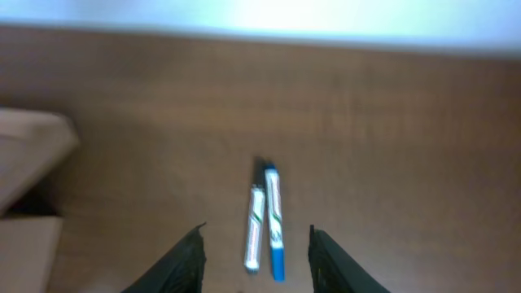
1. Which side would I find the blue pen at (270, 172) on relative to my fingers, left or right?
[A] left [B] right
[B] right
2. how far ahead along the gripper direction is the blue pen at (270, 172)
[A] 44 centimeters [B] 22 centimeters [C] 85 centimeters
[B] 22 centimeters
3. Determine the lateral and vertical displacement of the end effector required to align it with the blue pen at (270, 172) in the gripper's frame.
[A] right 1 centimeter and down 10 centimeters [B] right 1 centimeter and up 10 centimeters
[A] right 1 centimeter and down 10 centimeters
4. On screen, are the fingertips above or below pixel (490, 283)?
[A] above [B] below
[A] above
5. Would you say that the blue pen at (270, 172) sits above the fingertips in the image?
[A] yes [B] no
[A] yes
